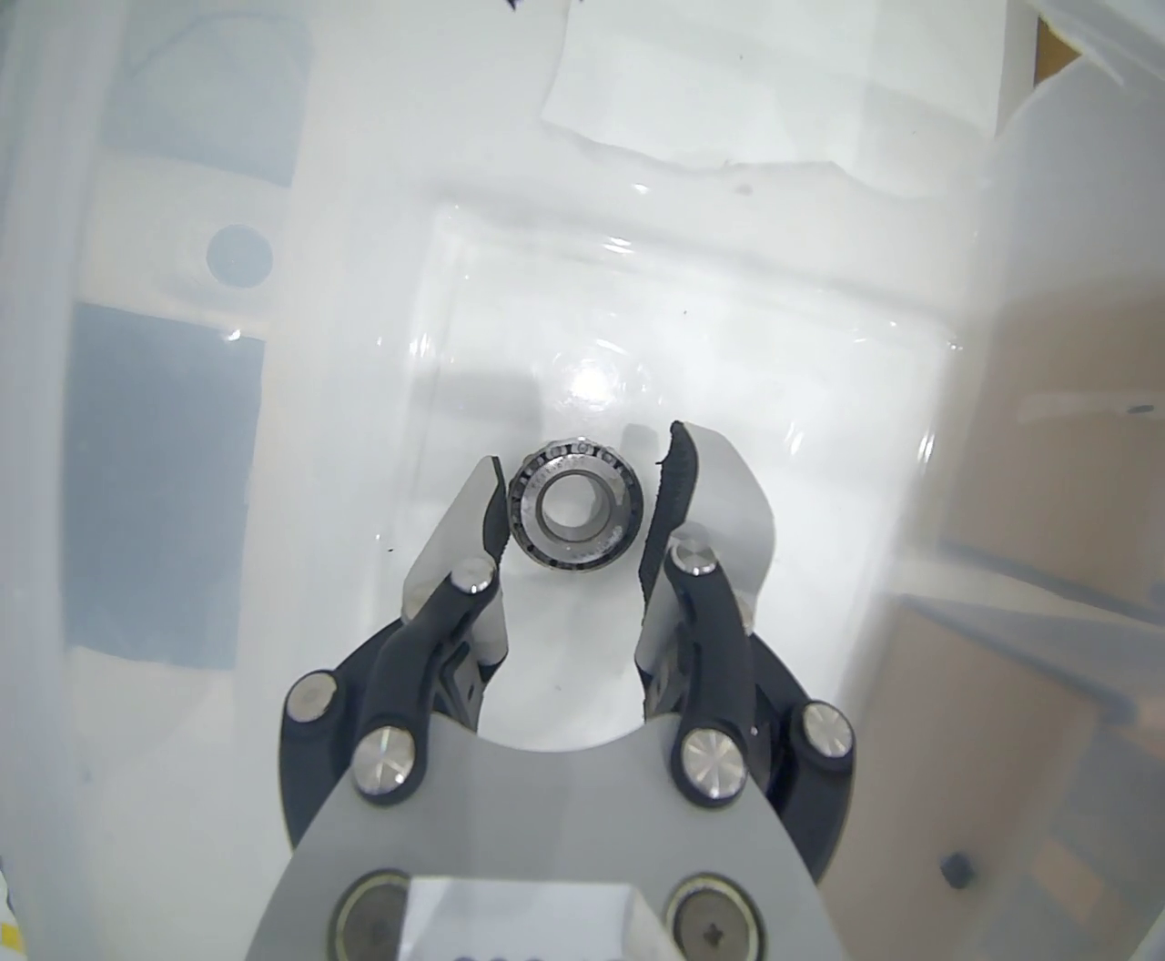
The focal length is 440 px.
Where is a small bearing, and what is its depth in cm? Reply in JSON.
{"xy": [574, 518], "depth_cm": 13.0}
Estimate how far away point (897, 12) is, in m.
0.120
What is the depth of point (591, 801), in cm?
5.3
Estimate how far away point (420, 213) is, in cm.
12.4
